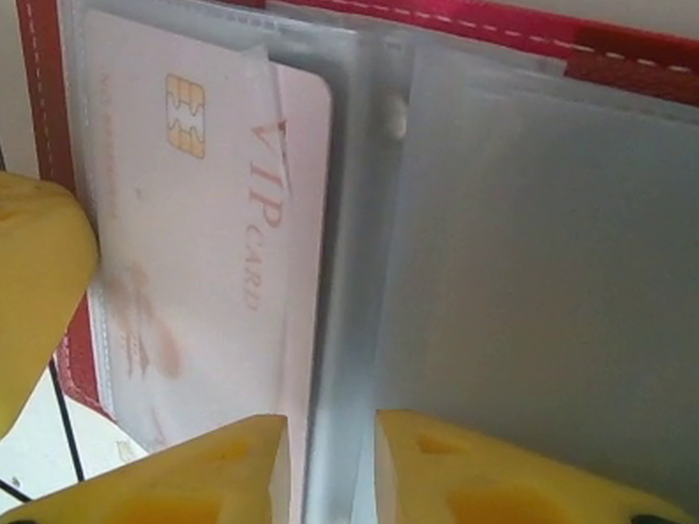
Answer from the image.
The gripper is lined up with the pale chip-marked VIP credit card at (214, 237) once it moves 1.7 centimeters left and 1.9 centimeters up.
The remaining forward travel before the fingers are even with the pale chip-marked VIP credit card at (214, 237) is 2.3 centimeters.
